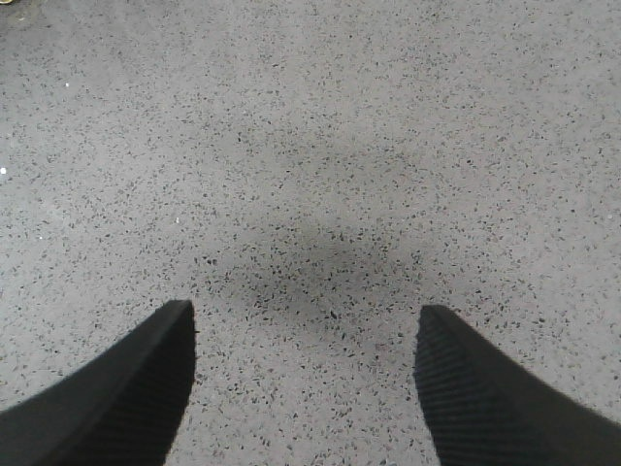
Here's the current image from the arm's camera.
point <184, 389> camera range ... 109 mm
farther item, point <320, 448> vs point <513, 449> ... point <320, 448>
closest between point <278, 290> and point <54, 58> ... point <278, 290>
